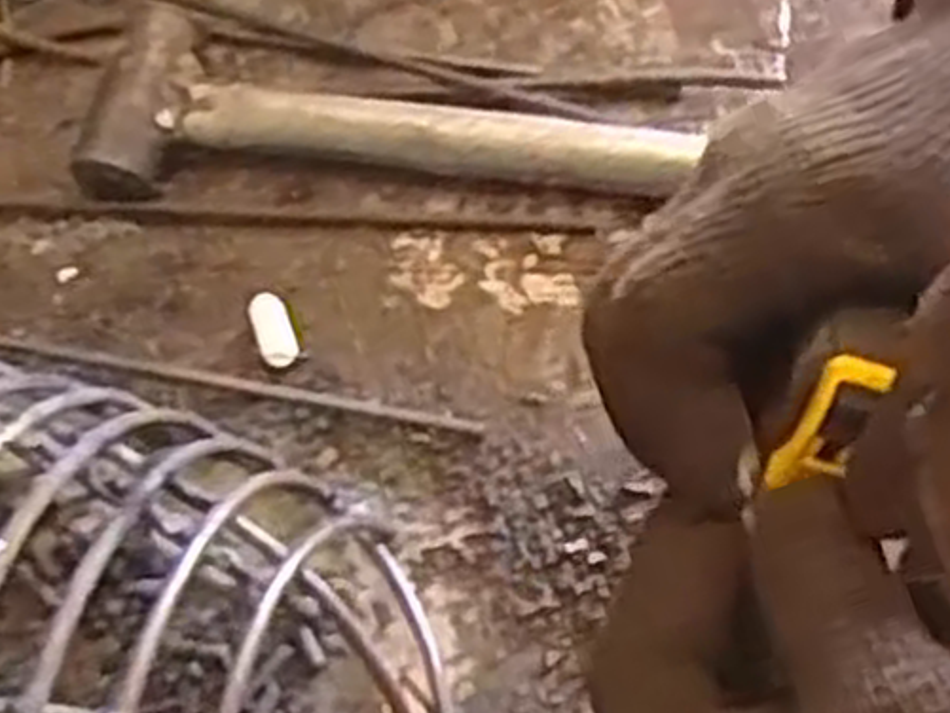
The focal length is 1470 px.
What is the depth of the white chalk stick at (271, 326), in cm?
50.6
